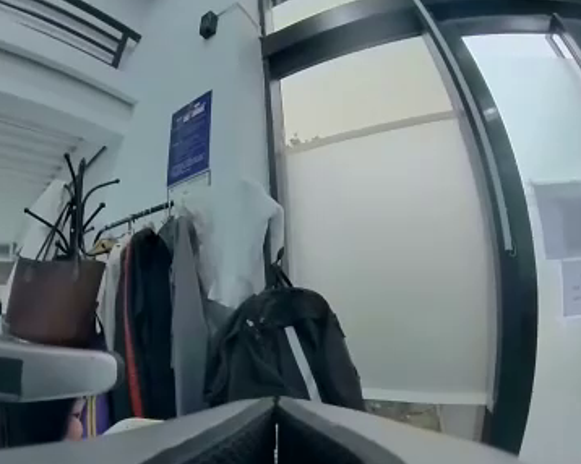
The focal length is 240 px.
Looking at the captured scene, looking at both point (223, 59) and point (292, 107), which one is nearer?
point (223, 59)

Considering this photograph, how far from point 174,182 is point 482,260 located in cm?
139.0

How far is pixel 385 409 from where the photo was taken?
88.2 cm

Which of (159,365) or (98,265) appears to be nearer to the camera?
(159,365)

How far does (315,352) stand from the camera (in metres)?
0.547

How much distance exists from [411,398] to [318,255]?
2.491 feet

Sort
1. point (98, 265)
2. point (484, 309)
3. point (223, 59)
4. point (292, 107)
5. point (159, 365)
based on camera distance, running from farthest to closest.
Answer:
1. point (292, 107)
2. point (223, 59)
3. point (484, 309)
4. point (98, 265)
5. point (159, 365)

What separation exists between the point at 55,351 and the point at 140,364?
64.2cm

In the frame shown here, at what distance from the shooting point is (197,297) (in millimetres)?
602

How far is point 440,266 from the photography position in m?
0.897

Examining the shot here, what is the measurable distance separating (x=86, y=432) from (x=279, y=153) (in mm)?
1453

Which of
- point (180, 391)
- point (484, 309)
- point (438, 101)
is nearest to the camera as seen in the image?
point (180, 391)

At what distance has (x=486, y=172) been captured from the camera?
81.8 centimetres

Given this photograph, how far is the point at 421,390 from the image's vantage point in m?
0.821

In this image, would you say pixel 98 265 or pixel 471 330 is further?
pixel 471 330

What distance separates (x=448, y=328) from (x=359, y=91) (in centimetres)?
119.7

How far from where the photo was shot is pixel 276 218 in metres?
0.725

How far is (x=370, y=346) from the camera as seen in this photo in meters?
0.959

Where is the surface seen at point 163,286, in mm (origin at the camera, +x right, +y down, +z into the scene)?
(-365, 146, 634)

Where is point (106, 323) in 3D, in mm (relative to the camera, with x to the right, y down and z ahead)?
(-622, 285, 656)

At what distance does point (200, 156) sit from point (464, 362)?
1429 mm

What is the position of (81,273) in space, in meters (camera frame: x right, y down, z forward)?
(-0.672, 0.106, 0.630)

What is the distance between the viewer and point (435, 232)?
3.053ft
